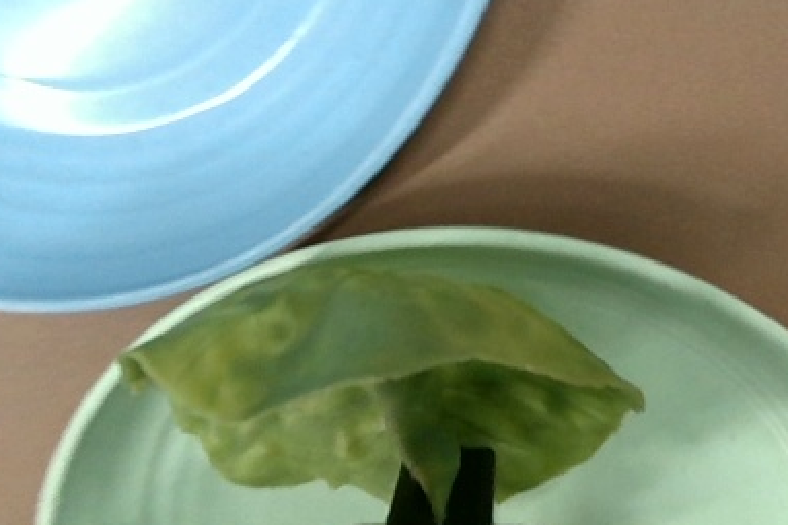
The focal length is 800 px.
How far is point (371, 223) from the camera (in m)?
0.170
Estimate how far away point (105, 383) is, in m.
0.159
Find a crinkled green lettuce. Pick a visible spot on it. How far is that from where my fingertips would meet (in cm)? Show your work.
Where the fingertips would meet: pixel (450, 486), depth ≈ 16.4 cm
Crinkled green lettuce: pixel (336, 373), depth ≈ 12.8 cm
Forward = object depth - fingertip depth = 12.8 - 16.4 = -3.6 cm
Right of the fingertips ≈ -1.6 cm
Down from the fingertips ≈ -3.1 cm
Distance = sqrt(forward^2 + right^2 + down^2) = sqrt((-3.6)^2 + (-1.6)^2 + (-3.1)^2) = 5.0 cm
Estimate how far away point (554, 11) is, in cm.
15.3
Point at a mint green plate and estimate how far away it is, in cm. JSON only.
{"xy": [760, 476], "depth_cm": 17.5}
